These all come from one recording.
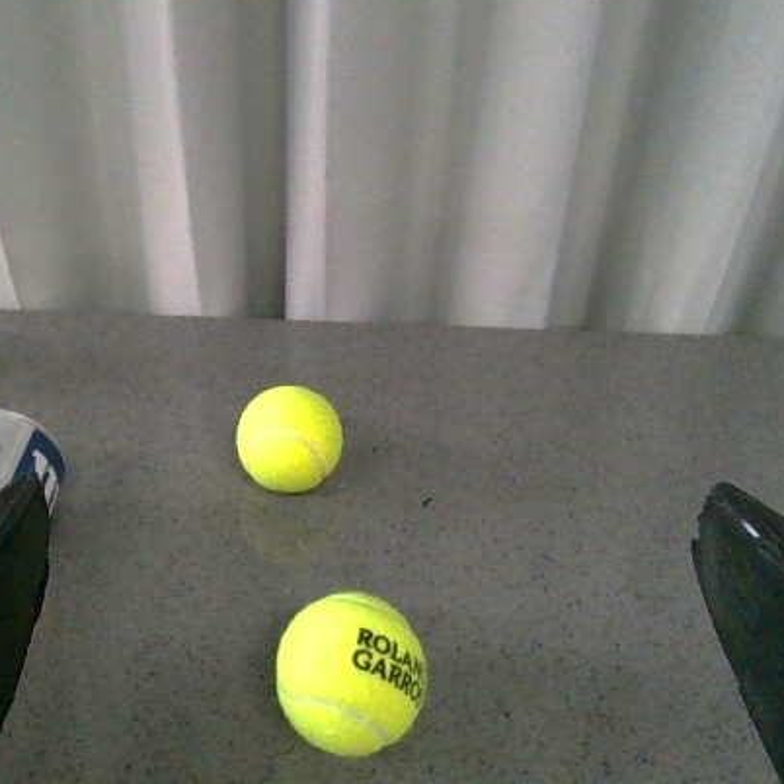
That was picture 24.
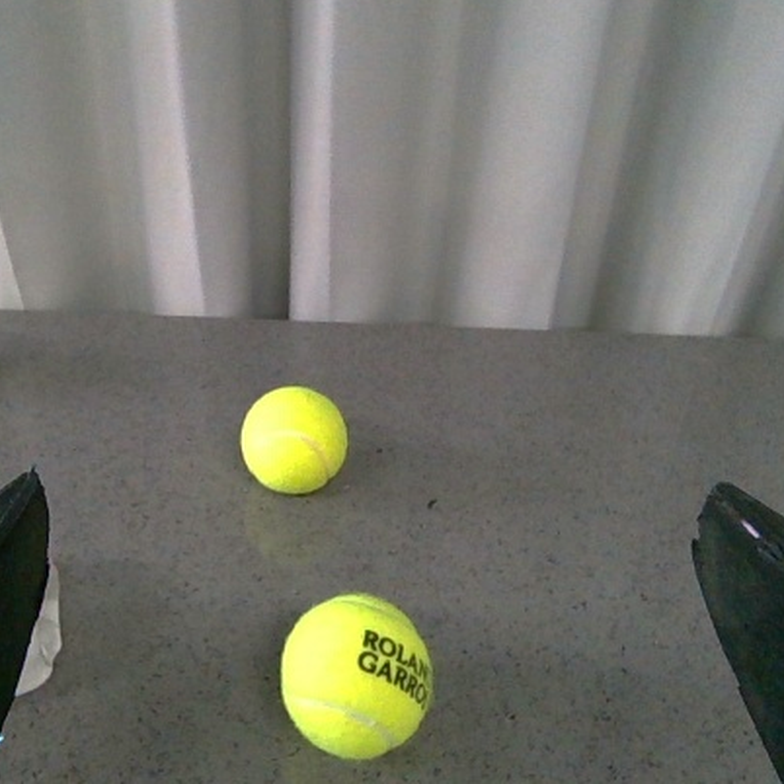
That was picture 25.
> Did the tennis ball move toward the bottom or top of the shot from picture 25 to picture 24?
bottom
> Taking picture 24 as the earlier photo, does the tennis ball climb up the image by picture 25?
yes
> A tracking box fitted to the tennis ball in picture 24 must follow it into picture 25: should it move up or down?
up
